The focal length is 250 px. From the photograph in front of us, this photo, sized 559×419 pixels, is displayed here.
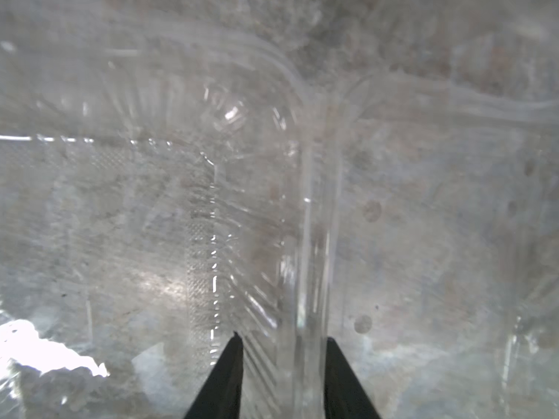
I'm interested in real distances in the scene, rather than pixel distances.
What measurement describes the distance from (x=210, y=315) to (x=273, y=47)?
114 millimetres

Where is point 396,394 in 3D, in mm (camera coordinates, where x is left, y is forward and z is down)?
(-63, 132, 92)

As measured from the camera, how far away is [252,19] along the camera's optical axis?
3.99 inches

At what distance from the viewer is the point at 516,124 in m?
0.114

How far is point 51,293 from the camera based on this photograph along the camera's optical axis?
11.2cm

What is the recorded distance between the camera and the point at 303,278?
117mm

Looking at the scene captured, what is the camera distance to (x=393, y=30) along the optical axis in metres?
0.105

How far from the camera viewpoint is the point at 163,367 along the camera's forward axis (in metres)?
0.120

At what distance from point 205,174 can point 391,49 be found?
9.5 cm

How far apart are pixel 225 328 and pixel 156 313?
32 millimetres

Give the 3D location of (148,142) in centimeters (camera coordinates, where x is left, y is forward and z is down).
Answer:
(5.4, 10.6, -2.6)

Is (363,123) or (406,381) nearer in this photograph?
(363,123)

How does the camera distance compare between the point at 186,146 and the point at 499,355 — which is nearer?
the point at 186,146

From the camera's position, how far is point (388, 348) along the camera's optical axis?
0.417 ft

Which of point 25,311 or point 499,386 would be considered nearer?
point 25,311

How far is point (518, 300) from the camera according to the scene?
0.128 metres

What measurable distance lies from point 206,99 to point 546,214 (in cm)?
17.2
